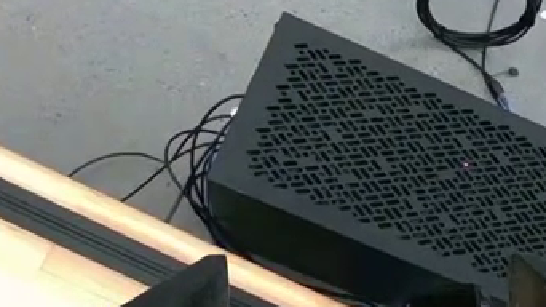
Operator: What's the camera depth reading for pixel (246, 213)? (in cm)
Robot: 66.6 cm.
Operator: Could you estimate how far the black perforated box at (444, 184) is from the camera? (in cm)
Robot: 63.7 cm.
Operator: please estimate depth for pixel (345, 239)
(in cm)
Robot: 61.2 cm.
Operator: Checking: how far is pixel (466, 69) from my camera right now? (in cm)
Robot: 135.9 cm.
